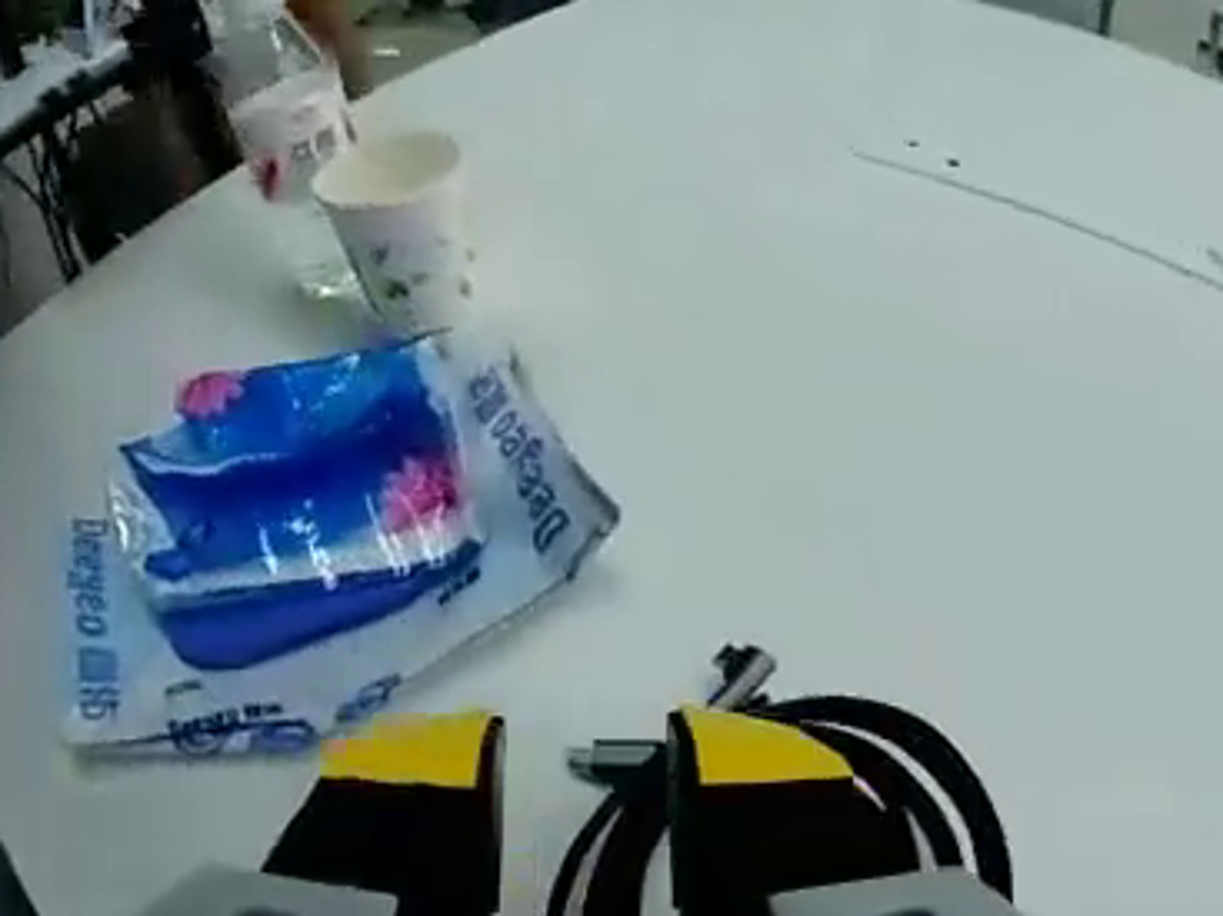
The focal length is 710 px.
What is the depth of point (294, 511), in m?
0.234
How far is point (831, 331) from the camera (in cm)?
29.5
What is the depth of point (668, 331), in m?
0.308
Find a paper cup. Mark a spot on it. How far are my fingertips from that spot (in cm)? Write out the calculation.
Where the fingertips would meet: pixel (622, 686), depth: about 12.8 cm
Paper cup: pixel (411, 288), depth: about 29.6 cm
Ahead = object depth - fingertip depth = 29.6 - 12.8 = 16.8 cm
Right of the fingertips: about -7.6 cm
Down from the fingertips: about -10.3 cm
Straight-line distance = sqrt(ahead^2 + right^2 + down^2) = sqrt(16.8^2 + (-7.6)^2 + (-10.3)^2) = 21.1 cm
